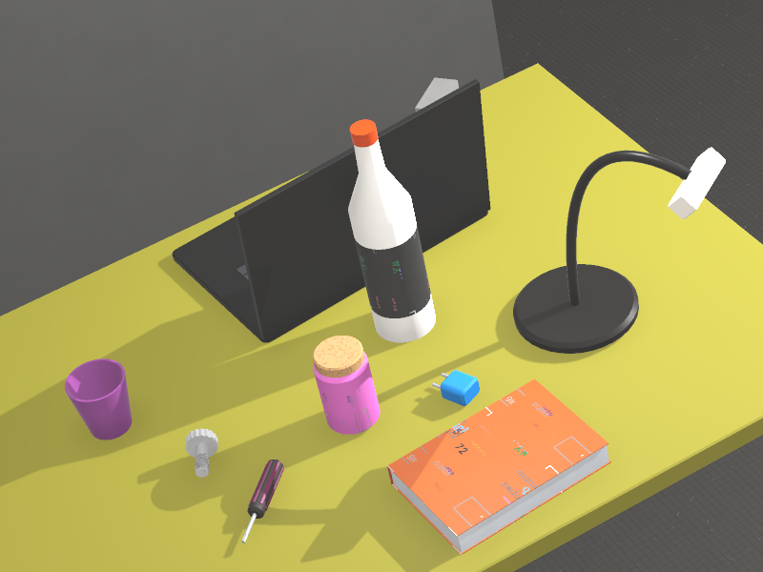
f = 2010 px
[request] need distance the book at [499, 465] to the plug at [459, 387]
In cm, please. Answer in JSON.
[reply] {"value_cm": 15}
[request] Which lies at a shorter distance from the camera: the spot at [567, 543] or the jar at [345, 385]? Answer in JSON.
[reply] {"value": "jar at [345, 385]"}
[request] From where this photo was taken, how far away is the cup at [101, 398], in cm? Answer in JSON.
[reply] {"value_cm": 237}
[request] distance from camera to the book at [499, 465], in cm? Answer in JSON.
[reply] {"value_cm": 223}
